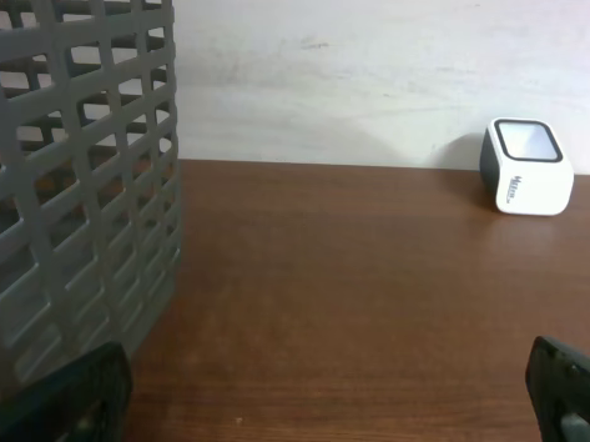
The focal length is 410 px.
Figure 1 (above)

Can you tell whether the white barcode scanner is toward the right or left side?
Right

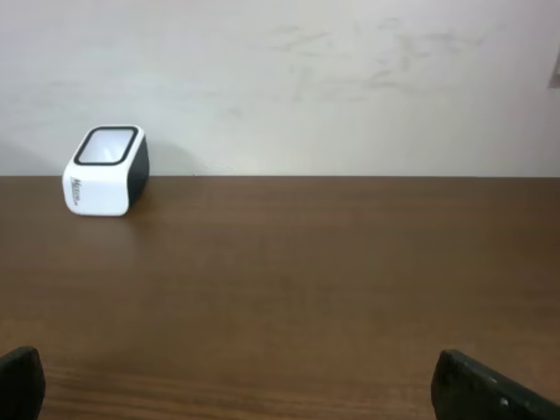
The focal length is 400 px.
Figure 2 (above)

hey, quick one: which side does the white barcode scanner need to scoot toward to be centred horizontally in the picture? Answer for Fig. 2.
Right

